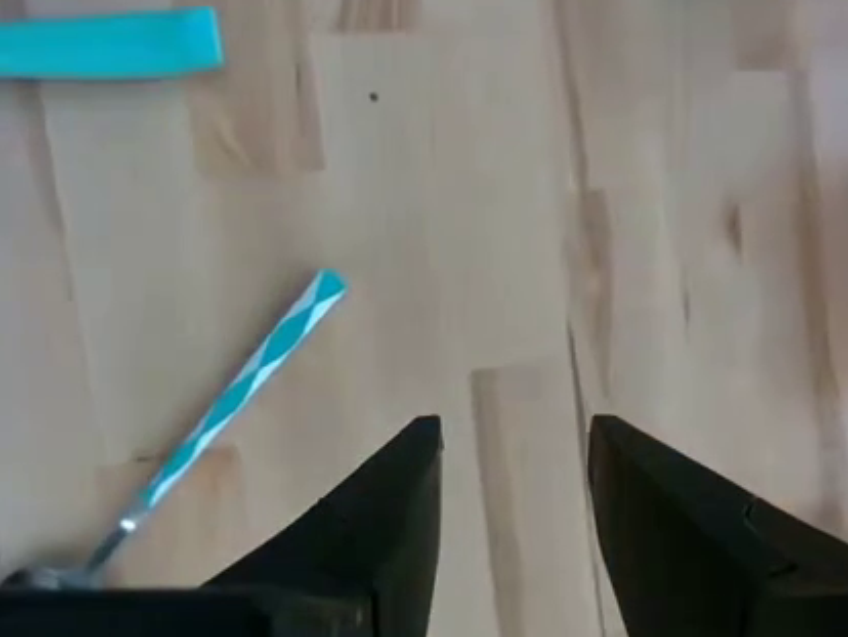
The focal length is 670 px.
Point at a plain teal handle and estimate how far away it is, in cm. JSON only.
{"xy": [136, 46], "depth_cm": 21.0}
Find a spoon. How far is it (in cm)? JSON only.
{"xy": [328, 287], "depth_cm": 23.2}
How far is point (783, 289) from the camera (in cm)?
29.8
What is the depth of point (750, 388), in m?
0.295
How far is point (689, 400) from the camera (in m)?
0.287
